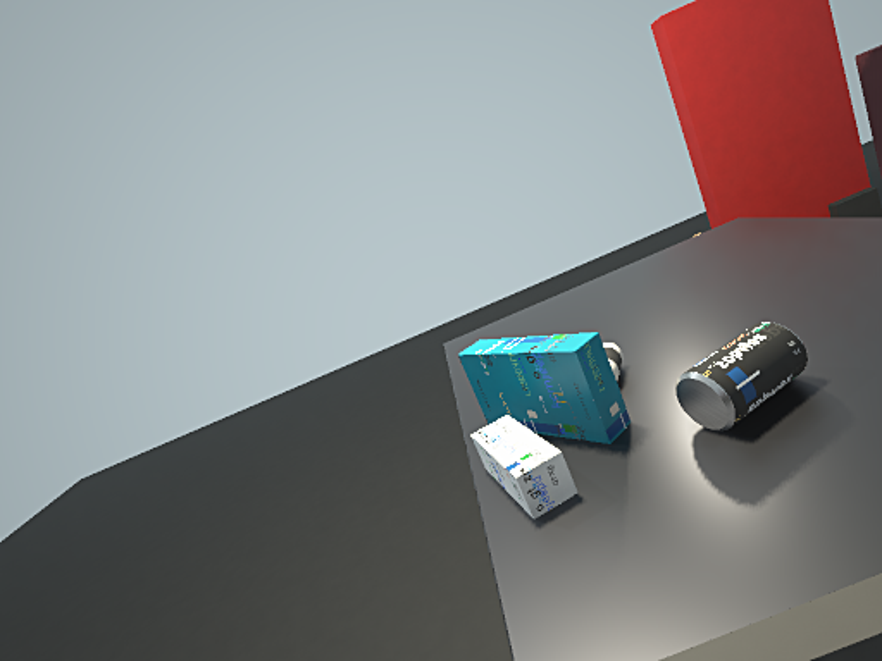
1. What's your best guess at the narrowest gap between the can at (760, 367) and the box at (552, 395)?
6 cm.
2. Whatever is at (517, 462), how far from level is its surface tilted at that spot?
1 degree.
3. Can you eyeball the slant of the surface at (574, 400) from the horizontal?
90 degrees.
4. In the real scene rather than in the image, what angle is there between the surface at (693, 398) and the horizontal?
90 degrees.
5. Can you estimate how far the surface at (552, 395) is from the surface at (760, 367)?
21 cm.
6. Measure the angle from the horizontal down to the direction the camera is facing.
12 degrees.
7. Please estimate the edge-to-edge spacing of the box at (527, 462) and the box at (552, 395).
3 cm.
